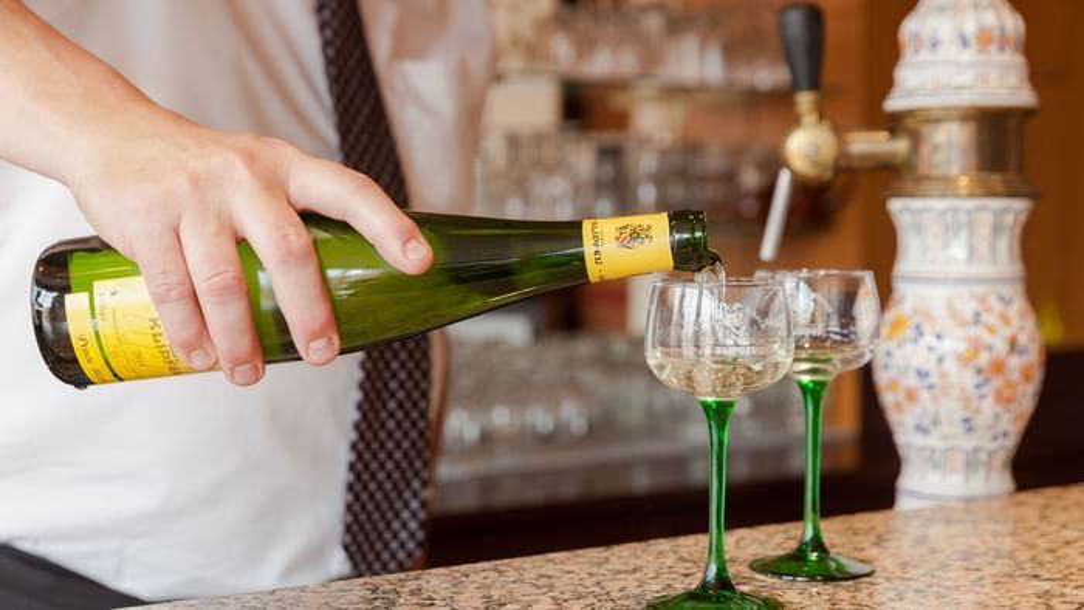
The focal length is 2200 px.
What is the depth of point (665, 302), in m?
1.058
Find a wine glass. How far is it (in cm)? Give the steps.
Pixel: (815, 366)
Edges: (809, 579), (833, 270)
Apparent span = √((833 - 809)² + (579 - 270)²) = 310 px
True span ≈ 16.6 cm
Distance from the camera = focal length × true span / apparent span = 2200 × 16.6 / 310 = 117.8 cm
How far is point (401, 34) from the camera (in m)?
1.571
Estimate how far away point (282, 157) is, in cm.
98.6
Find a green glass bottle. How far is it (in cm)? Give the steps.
Pixel: (356, 282)
Edges: (36, 328), (705, 240)
Apparent span = √((705 - 36)² + (328 - 240)²) = 675 px
True span ≈ 33.9 cm
Distance from the camera = focal length × true span / apparent span = 2200 × 33.9 / 675 = 110.5 cm
